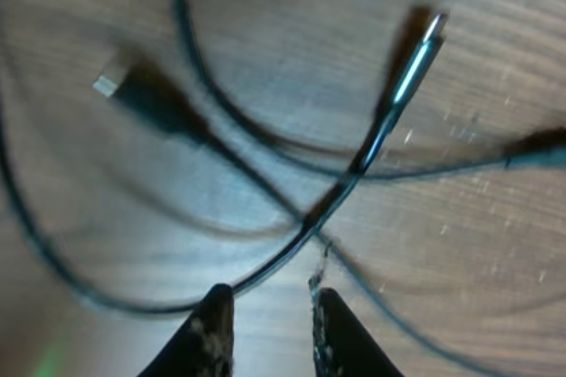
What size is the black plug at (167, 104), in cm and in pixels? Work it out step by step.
Actual size: about 4.1 cm
Endpoints: (107, 65), (210, 132)
Size in pixels = sqrt((210 - 107)^2 + (132 - 65)^2) = 123 px
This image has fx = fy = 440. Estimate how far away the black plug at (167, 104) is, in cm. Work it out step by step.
Depth = focal length * actual size / size in pixels = 440 * 4.1 / 123 = 14.7 cm
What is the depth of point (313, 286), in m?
0.201
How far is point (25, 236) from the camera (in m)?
0.192
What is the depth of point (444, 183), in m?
0.167
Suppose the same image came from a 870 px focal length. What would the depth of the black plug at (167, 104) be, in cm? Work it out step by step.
Depth = focal length * actual size / size in pixels = 870 * 4.1 / 123 = 29.0 cm
